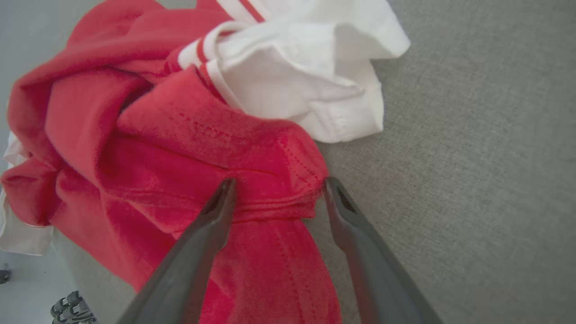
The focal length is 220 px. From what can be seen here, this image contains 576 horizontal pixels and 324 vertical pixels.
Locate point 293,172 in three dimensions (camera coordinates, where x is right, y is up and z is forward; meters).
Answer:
(0.002, 0.003, 0.109)

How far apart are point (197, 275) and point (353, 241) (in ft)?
0.169

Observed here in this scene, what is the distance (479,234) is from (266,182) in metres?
0.101

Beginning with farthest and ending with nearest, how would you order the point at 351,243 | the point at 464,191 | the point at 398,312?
1. the point at 464,191
2. the point at 351,243
3. the point at 398,312

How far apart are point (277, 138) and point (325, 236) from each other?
5.6cm

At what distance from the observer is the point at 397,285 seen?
0.197 feet

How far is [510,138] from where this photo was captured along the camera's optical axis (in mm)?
98

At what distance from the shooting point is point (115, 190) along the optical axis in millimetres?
106

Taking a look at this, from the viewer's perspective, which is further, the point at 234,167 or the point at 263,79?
the point at 234,167

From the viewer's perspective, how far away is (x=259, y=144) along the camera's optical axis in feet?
0.356

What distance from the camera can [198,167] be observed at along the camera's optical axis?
113 mm

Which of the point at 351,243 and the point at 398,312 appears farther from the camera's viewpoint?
the point at 351,243

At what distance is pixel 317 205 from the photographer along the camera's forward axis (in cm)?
11.8

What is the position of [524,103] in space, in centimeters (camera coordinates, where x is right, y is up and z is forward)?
(11.2, 3.6, 9.9)

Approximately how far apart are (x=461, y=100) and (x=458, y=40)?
38mm

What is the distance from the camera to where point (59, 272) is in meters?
0.196

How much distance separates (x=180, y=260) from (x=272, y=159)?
6.3cm

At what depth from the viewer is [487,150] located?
100mm

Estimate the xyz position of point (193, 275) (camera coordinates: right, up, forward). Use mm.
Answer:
(-29, -29, 65)

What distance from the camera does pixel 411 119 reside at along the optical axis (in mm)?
114

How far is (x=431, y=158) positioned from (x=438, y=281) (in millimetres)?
57

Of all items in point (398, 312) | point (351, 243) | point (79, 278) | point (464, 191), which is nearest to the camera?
point (398, 312)

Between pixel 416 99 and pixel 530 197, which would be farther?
pixel 416 99
